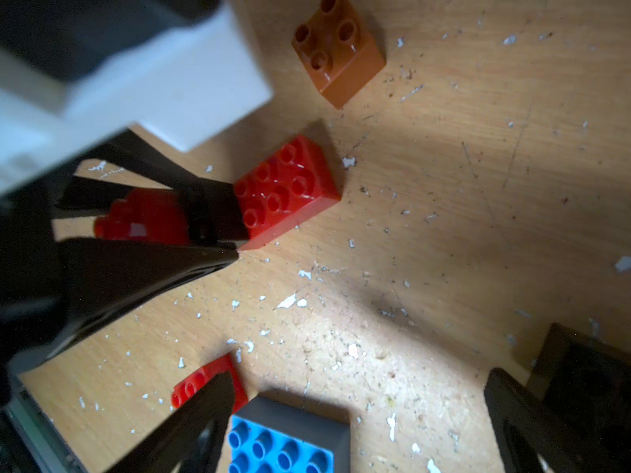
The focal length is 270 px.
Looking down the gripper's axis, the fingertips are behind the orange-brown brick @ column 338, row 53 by 3.1 in.
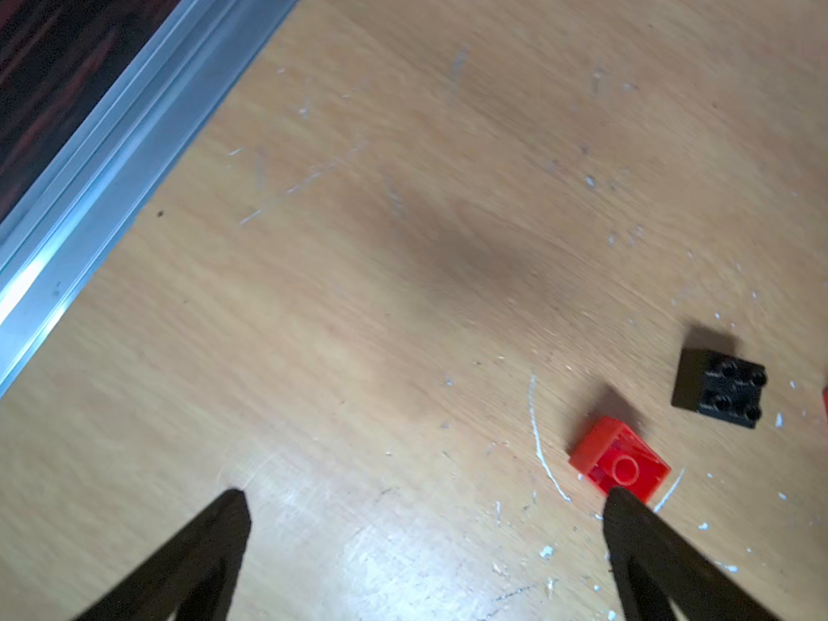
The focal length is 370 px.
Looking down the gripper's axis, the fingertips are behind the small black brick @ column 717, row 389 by 3.4 in.
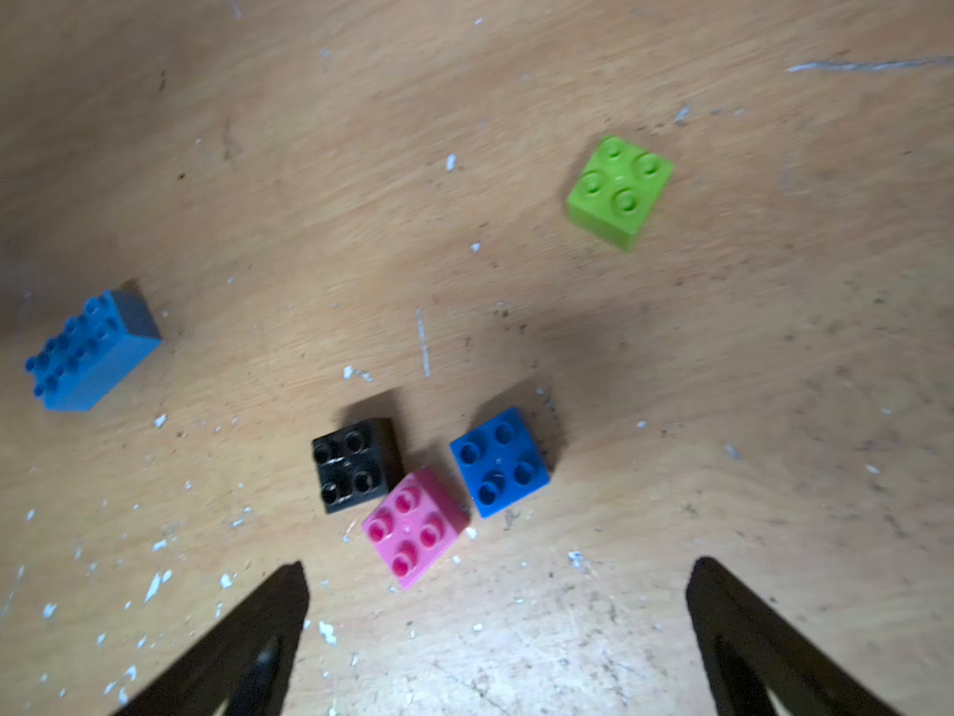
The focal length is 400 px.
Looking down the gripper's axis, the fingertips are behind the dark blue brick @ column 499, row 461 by 2.5 in.
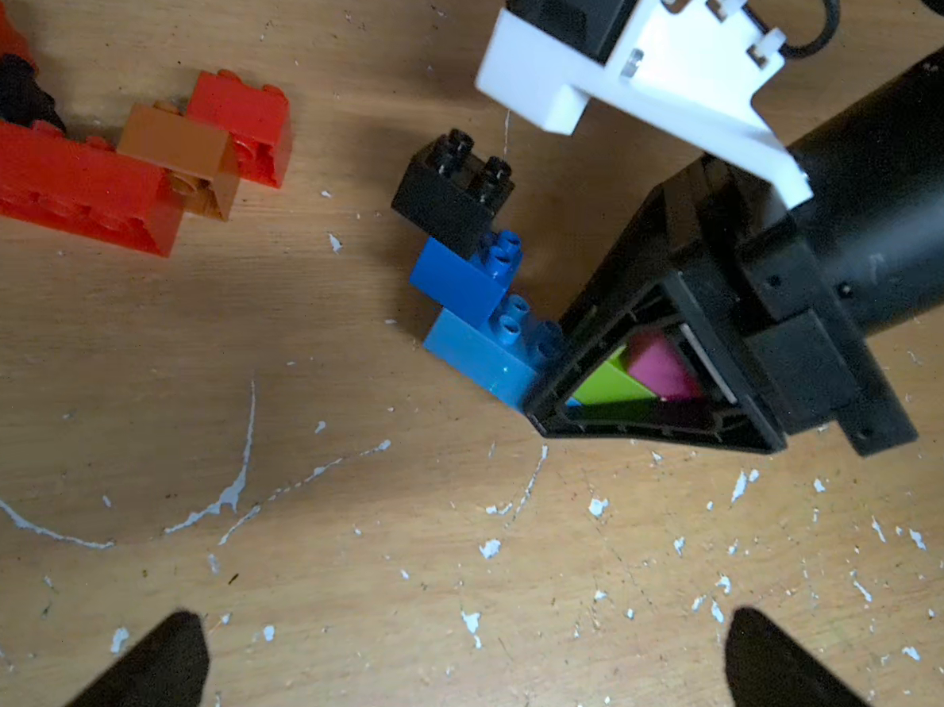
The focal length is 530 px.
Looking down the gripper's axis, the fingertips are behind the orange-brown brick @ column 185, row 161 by 5.0 in.
